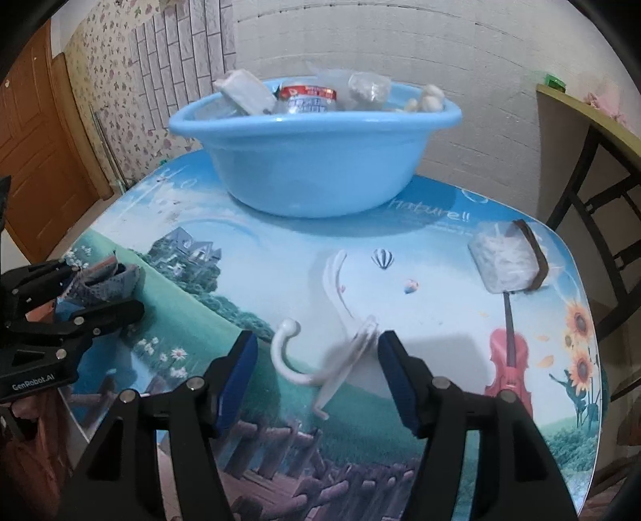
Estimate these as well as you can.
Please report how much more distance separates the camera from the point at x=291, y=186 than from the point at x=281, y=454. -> 6.2 centimetres.
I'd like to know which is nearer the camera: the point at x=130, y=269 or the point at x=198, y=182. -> The point at x=130, y=269.
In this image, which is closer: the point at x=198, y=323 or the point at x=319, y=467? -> The point at x=319, y=467.
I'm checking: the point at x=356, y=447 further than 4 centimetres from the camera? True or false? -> True.
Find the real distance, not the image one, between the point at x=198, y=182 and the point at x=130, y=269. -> 15.0 centimetres.
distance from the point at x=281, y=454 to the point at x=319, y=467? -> 1.9 centimetres.
